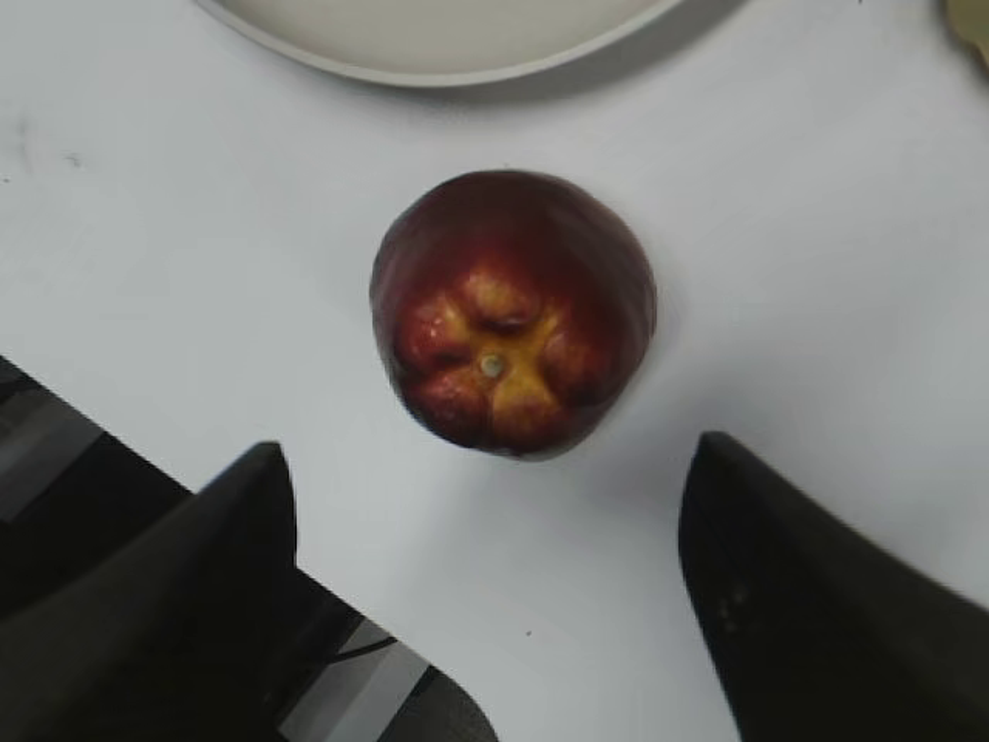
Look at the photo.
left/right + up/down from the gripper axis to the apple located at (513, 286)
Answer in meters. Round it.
right: 0.01 m; up: 0.02 m
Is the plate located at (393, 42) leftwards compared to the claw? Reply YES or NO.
YES
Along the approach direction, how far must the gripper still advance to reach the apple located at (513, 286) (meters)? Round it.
0.04 m
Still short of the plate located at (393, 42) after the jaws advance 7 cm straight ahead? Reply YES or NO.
YES
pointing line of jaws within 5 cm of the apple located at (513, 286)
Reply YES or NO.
YES
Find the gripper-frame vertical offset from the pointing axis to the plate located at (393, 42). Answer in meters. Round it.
up: 0.06 m
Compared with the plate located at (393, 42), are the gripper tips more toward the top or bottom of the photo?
bottom
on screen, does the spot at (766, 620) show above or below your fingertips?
below
